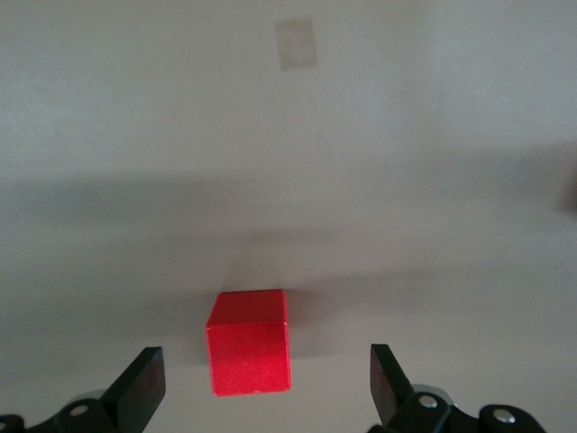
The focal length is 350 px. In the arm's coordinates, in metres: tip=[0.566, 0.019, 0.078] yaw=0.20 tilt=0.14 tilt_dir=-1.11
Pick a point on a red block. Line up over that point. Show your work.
Red block: at (247, 325)
Where the gripper would land: (272, 281)
Error right in the picture ≈ -0.014 m
Error up in the picture ≈ -0.009 m
Picture right, in the arm's axes = (cos(yaw), sin(yaw)) = (cos(0.20), sin(0.20)) = (0.980, 0.199)
Picture up, in the arm's axes = (-sin(yaw), cos(yaw)) = (-0.199, 0.980)
Move = error right × picture right + error up × picture up = -0.014 × (0.980, 0.199) + (-0.009) × (-0.199, 0.980) = (-0.012, -0.012) m
Goal = tip + move = (0.566, 0.019) + (-0.012, -0.012) = (0.554, 0.007) m
Length of the move = √((-0.012)² + (-0.012)²) = 0.017 m
Lined up before moving (within 0.02 m)? 0.017 < 0.02, so yes
